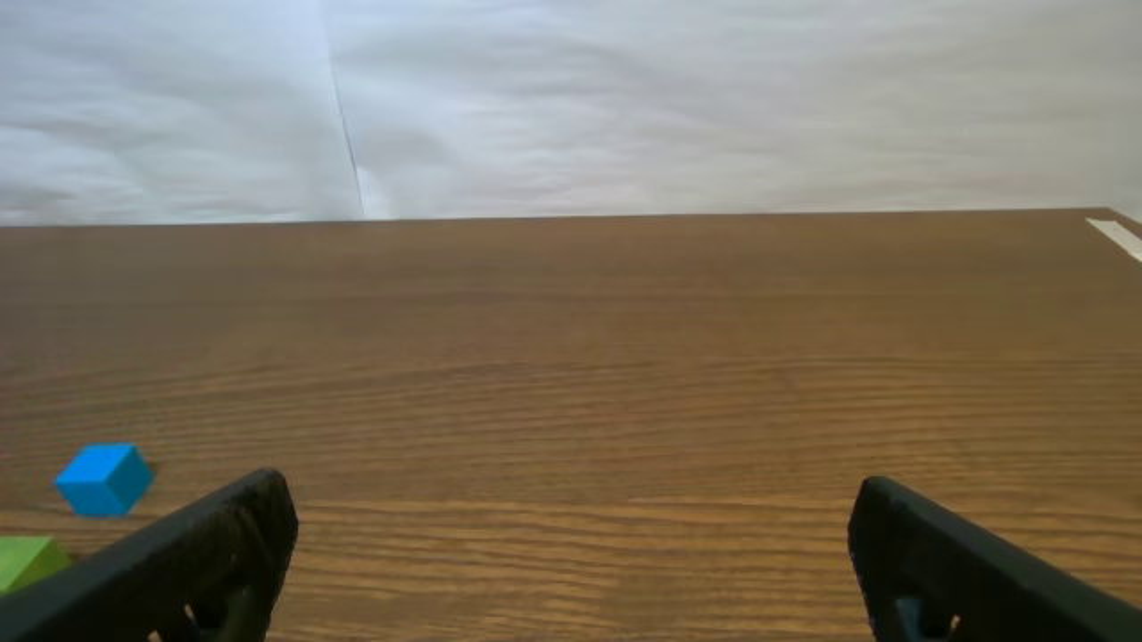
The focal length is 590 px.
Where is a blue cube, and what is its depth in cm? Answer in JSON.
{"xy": [104, 480], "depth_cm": 29.9}
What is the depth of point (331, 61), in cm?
54.7
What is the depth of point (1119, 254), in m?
0.521
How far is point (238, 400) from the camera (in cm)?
38.9
